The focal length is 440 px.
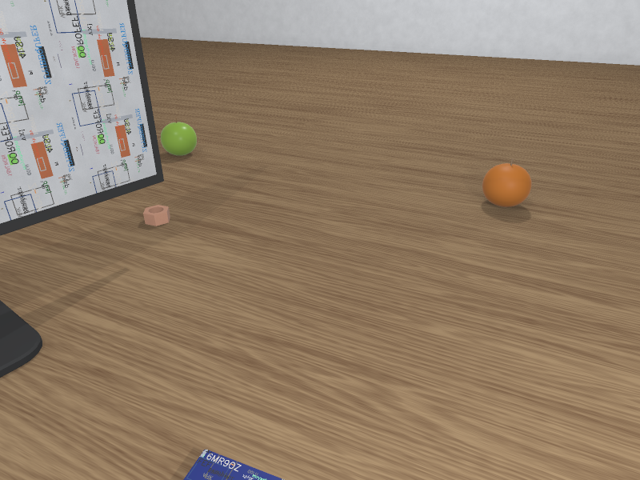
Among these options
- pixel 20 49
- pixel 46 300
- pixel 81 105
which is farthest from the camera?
pixel 46 300

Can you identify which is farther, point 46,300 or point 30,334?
point 46,300

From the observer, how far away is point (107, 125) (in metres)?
0.457

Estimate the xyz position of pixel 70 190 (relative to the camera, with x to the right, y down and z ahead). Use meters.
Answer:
(-0.255, -0.050, 0.446)

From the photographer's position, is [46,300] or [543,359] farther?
[46,300]

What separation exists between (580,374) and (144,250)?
49.4 cm

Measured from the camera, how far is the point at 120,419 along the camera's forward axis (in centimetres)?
33.2

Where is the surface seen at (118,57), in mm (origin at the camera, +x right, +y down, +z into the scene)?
(-206, -187, 446)

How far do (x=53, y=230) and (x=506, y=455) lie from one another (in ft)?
1.979

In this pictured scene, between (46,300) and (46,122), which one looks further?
(46,300)

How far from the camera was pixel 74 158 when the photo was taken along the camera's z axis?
43.9cm

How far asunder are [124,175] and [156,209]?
5.84 inches

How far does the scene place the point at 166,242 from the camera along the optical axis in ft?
1.886

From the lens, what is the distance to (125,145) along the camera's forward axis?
480mm

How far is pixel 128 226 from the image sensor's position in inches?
24.16

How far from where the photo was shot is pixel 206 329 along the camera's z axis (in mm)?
425

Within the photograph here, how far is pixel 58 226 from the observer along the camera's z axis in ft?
2.003

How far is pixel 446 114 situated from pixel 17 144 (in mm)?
1132

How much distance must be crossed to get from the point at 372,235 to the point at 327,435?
324 millimetres

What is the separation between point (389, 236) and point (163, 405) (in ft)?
1.190

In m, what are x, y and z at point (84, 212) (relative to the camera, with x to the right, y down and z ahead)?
(-0.353, -0.041, 0.653)

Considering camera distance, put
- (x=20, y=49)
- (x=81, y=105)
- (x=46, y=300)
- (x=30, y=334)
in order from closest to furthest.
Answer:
(x=20, y=49) → (x=30, y=334) → (x=81, y=105) → (x=46, y=300)

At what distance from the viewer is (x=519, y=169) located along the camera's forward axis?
0.662 metres
